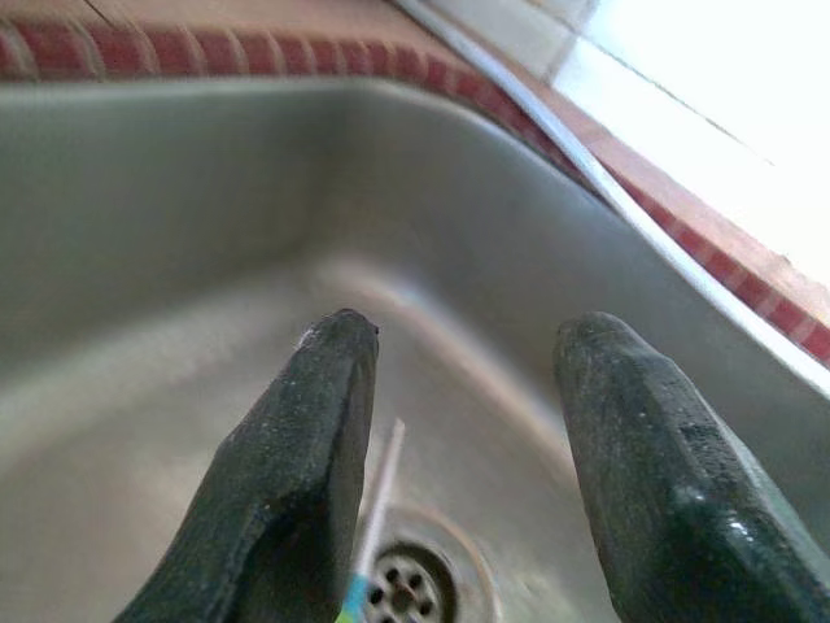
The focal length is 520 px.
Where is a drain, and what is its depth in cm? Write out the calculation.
Location: (431, 578)
Edge pixels: (375, 565), (484, 565)
Span in the image = 484 − 375 = 109 px
True span ≈ 6.0 cm
Depth = focal length × true span ÷ span in the image = 520 × 6.0 ÷ 109 = 28.6 cm
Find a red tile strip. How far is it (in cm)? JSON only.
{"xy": [39, 51], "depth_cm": 15.6}
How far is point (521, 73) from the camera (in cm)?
34.3
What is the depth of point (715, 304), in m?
0.24
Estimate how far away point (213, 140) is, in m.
0.22
